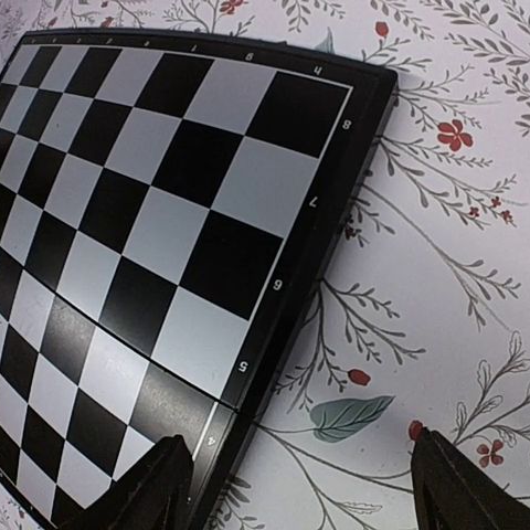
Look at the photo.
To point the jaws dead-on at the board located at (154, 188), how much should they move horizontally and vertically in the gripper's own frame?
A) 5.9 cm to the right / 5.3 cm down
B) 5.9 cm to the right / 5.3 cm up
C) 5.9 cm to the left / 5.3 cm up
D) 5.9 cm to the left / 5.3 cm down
C) 5.9 cm to the left / 5.3 cm up
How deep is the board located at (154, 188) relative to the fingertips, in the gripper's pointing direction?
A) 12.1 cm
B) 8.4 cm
B) 8.4 cm
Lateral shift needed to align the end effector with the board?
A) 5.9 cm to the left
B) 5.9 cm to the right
A) 5.9 cm to the left
